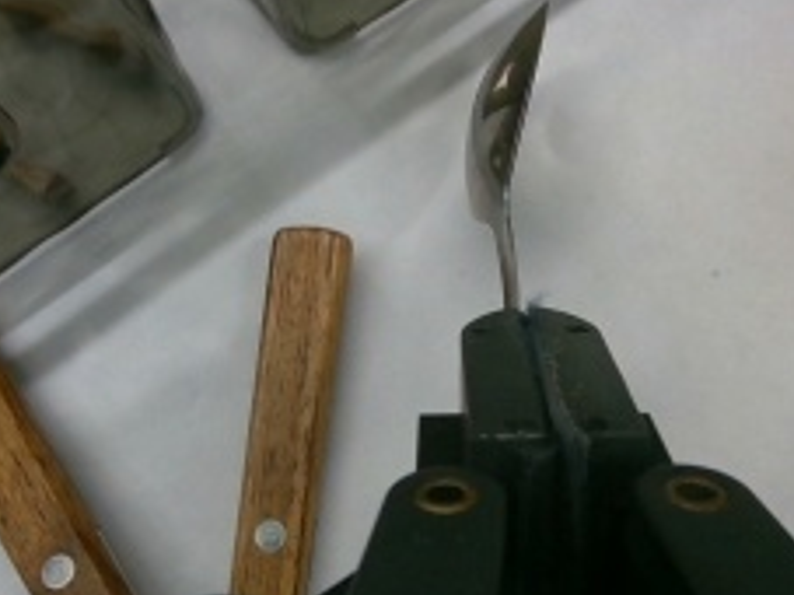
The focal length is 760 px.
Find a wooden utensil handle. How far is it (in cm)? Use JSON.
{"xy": [306, 285], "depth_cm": 15.4}
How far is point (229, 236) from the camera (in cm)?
16.8
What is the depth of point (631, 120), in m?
0.18
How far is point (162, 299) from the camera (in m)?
0.16
